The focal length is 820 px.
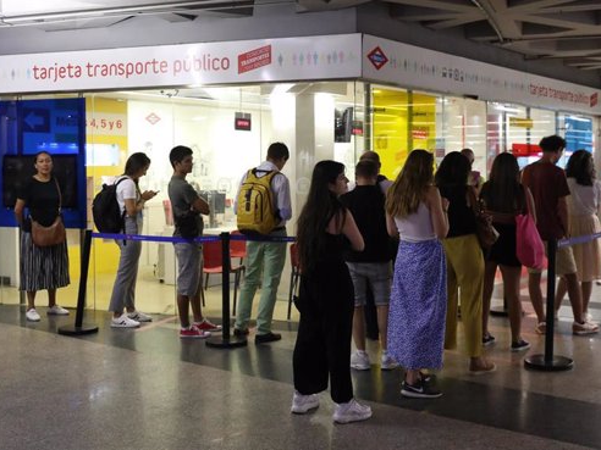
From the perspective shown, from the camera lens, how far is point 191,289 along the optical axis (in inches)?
290

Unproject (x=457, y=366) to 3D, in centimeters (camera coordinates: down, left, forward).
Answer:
(109, -120, 629)

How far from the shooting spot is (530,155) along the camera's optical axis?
470 inches

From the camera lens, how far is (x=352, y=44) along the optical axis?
7684 millimetres

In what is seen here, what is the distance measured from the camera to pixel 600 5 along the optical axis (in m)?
8.39

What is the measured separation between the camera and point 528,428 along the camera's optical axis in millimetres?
4772

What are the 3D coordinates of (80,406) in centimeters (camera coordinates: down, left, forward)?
(116, 141, 524)

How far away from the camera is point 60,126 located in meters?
8.96

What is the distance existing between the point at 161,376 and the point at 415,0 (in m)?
4.21

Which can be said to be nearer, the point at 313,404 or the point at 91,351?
the point at 313,404

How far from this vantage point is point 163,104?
9.08 metres

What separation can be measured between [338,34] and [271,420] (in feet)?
13.7

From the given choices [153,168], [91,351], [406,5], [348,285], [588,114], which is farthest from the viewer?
[588,114]

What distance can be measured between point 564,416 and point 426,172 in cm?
172

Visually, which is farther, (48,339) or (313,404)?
(48,339)

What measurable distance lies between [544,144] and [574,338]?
5.78 ft

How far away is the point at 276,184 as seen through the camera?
6.81m

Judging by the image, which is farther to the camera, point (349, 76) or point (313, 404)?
point (349, 76)

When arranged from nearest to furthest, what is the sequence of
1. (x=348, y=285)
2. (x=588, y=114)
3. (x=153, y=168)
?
(x=348, y=285) → (x=153, y=168) → (x=588, y=114)

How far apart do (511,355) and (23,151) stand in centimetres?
574

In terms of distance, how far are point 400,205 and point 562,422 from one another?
5.35 ft

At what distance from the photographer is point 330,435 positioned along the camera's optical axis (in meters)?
4.64

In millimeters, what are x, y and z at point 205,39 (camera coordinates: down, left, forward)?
(-1896, 967, 8374)
